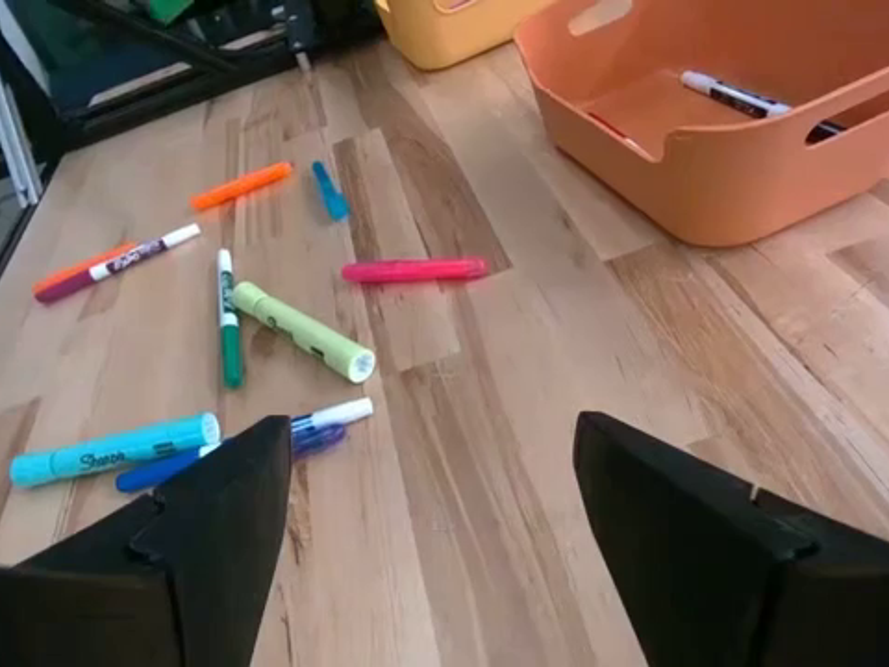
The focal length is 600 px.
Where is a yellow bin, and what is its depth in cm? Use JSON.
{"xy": [443, 30], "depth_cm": 52.7}
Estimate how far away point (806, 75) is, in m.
0.350
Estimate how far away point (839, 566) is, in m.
0.057
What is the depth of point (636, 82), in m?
0.425
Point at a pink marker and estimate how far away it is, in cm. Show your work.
Pixel: (402, 269)
Edges: (343, 273), (485, 267)
Span in the image = sqrt((485 - 343)**2 + (273 - 267)**2) = 142 px
Physical span ~ 8.8 cm
Depth = focal length * physical span / span in the image = 600 * 8.8 / 142 = 37.2 cm
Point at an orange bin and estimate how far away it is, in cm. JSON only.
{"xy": [728, 175], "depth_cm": 26.2}
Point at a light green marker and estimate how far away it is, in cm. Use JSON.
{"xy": [345, 354], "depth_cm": 31.3}
